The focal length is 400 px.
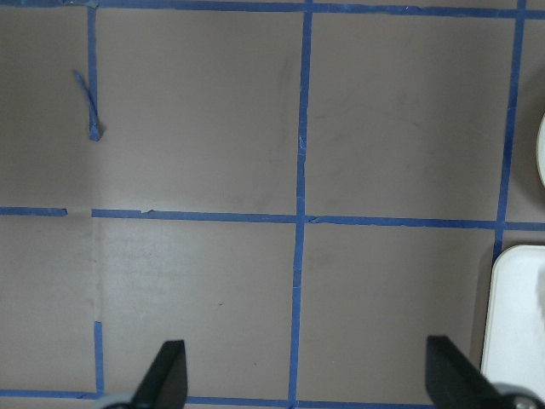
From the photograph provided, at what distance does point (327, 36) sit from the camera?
443 mm

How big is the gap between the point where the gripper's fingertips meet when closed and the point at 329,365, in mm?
372

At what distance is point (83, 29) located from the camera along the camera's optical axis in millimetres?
447

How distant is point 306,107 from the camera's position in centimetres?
45.5

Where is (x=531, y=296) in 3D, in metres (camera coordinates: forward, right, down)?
(0.480, 0.314, 0.113)

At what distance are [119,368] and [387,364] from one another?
0.338 metres

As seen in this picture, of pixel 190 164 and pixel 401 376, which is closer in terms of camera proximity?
pixel 190 164

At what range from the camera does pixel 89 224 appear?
1.566ft

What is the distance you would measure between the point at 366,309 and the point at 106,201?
0.341 m

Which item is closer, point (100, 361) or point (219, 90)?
point (219, 90)

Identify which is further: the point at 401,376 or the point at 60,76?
the point at 401,376

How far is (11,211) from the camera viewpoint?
477 millimetres

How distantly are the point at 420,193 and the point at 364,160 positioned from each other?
0.255 feet

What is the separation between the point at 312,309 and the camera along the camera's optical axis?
48.8 centimetres

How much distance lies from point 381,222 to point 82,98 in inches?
14.89

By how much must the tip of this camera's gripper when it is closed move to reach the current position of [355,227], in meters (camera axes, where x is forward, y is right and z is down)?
(0.313, 0.085, -0.031)

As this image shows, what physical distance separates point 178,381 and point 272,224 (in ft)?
1.127

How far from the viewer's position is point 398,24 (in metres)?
0.440

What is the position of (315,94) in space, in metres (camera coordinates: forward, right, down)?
(0.452, 0.047, -0.126)

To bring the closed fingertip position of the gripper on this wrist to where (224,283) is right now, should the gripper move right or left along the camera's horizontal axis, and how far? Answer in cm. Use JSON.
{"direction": "left", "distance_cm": 7.3}

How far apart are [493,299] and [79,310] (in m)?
0.510

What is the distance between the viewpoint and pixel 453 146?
0.458 metres

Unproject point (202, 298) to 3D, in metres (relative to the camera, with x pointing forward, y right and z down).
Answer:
(0.488, -0.089, 0.116)

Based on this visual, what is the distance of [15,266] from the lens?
1.596 ft

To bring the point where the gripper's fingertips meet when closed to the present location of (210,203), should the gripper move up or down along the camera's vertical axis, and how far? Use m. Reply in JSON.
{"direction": "up", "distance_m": 0.059}
